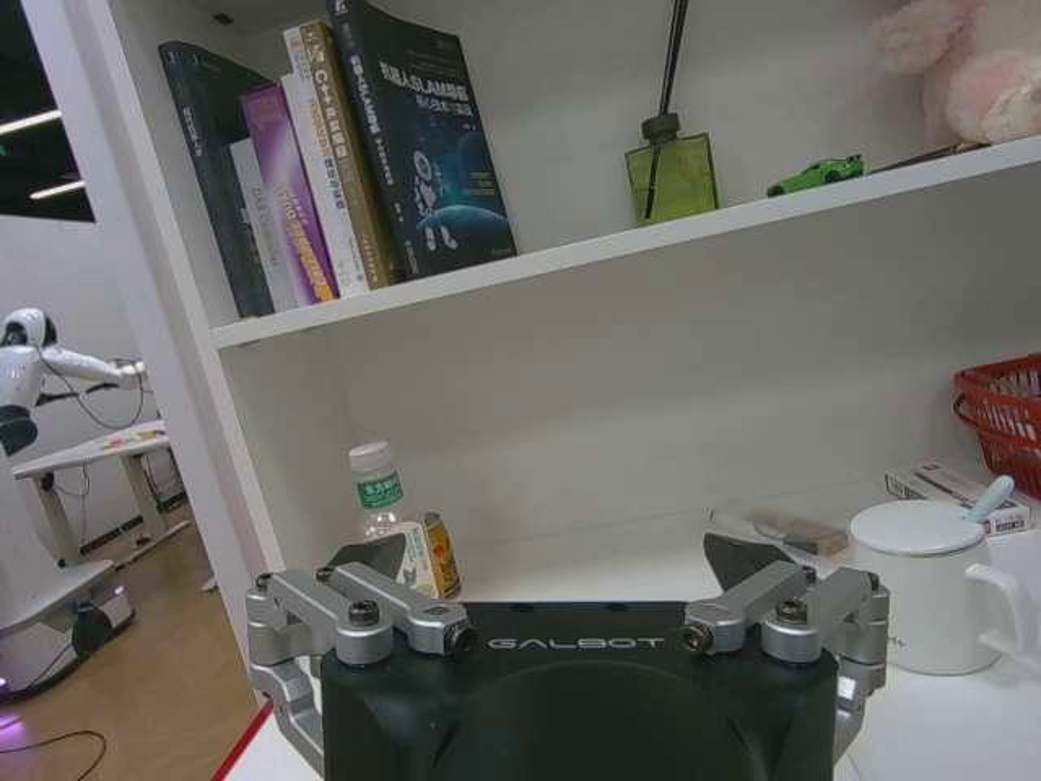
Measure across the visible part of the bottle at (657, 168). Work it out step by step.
Real size: about 8.7 cm
Edges: (628, 174), (711, 159)
Size in pixels = sqrt((711 - 628)^2 + (174 - 159)^2) = 84 px
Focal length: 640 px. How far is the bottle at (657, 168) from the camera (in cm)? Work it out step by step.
Distance from the camera = focal length * real size / size in pixels = 640 * 8.7 / 84 = 66.3 cm
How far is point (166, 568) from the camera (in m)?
3.315
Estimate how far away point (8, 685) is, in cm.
227.1
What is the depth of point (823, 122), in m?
0.683
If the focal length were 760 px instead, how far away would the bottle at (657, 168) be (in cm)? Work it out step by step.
Distance from the camera = focal length * real size / size in pixels = 760 * 8.7 / 84 = 78.7 cm
